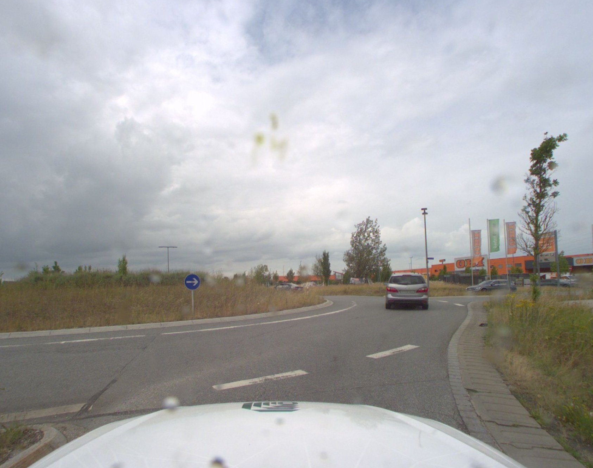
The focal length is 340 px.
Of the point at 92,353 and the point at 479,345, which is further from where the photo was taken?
the point at 479,345

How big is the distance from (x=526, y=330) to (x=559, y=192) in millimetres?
7799

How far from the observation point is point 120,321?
33.5 ft

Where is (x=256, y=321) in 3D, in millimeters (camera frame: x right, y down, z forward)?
(-1360, 2882, 11093)

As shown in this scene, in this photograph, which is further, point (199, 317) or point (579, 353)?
point (199, 317)

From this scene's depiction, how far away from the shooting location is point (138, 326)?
384 inches

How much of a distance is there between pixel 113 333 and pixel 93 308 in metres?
4.53

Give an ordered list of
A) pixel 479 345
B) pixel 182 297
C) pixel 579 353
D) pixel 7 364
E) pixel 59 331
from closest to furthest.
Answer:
pixel 7 364
pixel 579 353
pixel 479 345
pixel 59 331
pixel 182 297

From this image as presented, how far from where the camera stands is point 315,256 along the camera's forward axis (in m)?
78.2

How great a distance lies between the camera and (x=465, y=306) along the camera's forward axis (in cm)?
1607

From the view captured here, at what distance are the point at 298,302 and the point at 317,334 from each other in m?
8.06

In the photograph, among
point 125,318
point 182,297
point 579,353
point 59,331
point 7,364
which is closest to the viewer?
point 7,364

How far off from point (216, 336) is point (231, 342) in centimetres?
108

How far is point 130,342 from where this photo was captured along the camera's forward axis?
24.3ft

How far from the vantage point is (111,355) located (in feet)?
20.3

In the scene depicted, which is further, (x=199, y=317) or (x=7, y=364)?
(x=199, y=317)

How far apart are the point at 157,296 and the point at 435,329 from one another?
1069cm

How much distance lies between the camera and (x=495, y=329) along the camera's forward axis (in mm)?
8744

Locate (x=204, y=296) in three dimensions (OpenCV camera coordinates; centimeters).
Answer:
(-421, 281, 1504)

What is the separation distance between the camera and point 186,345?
703 cm

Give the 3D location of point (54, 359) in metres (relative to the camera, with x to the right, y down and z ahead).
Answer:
(-4.52, 2.30, 5.77)

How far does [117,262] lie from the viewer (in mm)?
19702

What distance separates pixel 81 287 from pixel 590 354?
17.8m
